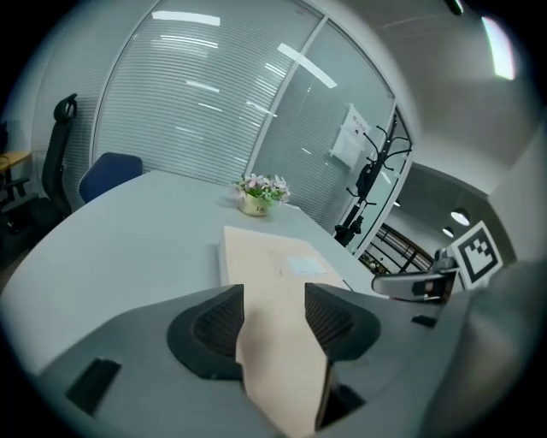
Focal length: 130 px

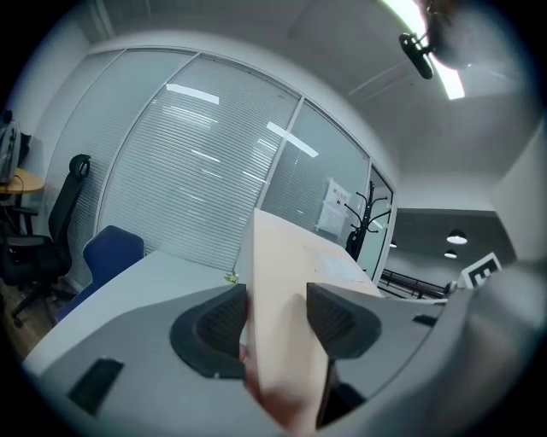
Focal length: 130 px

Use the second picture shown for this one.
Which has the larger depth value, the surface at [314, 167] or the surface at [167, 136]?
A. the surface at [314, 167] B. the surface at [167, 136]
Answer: A
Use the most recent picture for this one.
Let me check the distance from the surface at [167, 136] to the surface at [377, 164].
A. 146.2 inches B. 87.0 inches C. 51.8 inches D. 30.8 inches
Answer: B
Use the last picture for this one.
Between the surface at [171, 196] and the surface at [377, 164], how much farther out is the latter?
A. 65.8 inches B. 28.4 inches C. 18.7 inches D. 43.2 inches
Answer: B
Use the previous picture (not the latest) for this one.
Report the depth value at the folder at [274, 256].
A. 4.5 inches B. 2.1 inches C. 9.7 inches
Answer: C
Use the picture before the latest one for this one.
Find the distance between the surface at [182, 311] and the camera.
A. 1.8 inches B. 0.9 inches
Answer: A
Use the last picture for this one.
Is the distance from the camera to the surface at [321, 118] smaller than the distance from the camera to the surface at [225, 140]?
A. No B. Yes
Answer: A
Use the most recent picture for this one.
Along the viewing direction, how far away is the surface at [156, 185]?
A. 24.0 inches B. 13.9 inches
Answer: A
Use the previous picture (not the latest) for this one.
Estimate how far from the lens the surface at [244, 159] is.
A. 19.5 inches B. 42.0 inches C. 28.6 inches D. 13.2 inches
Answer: C
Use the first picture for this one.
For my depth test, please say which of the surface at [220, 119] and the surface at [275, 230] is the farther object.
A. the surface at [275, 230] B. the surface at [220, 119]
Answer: B
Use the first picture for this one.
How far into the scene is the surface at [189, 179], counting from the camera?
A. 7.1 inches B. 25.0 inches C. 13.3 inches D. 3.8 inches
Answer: B
